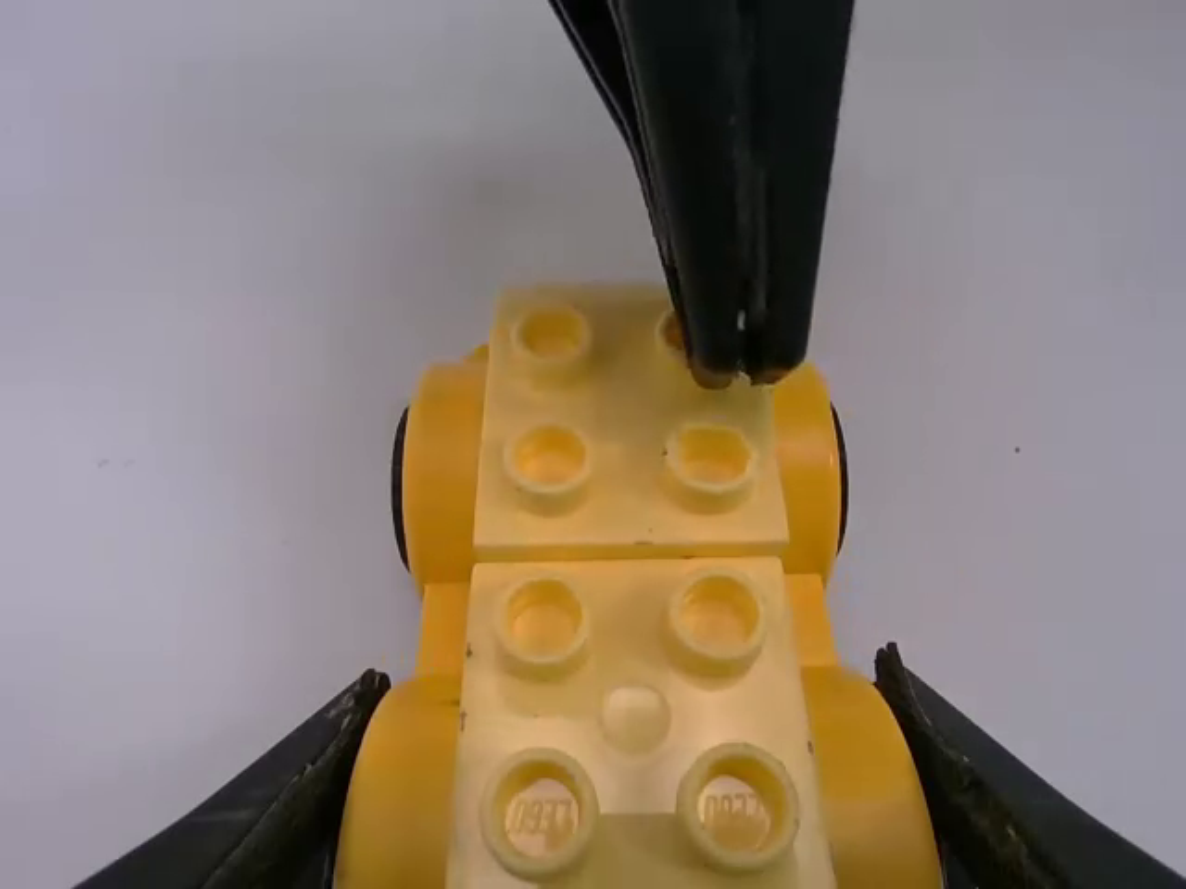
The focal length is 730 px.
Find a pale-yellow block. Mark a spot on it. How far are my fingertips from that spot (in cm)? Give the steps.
Where the fingertips would meet: pixel (612, 713), depth ≈ 9.5 cm
Pale-yellow block: pixel (636, 754), depth ≈ 6.5 cm
Ahead = object depth - fingertip depth = 6.5 - 9.5 = -3.0 cm
Right of the fingertips ≈ 0.2 cm
Down from the fingertips ≈ -0.7 cm
Straight-line distance = √(ahead² + right² + down²) = √((-3.0)² + 0.2² + (-0.7)²) = 3.1 cm
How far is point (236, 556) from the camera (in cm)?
11.8
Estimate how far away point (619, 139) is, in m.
0.182
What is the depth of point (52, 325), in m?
0.149
